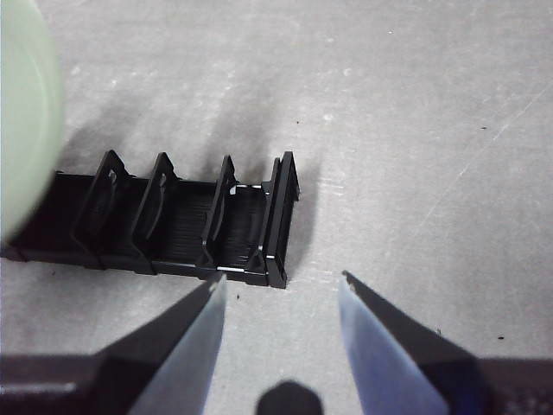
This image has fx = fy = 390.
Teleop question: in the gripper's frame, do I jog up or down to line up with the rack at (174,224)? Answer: For pointing at the rack at (174,224), the required vertical shift in the tool frame is down.
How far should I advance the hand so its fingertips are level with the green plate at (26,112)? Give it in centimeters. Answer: About 15.6 cm, forward only.
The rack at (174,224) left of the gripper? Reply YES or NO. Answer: YES.
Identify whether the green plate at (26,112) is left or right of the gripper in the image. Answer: Left for the green plate at (26,112).
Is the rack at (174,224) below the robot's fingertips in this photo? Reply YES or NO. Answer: NO.
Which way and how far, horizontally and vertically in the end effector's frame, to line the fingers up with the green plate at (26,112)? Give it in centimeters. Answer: Go 16.8 cm to the left and 3.7 cm up.
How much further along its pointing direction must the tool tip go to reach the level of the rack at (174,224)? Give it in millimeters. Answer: The rack at (174,224): 298 mm.
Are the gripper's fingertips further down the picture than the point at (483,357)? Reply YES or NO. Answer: NO.
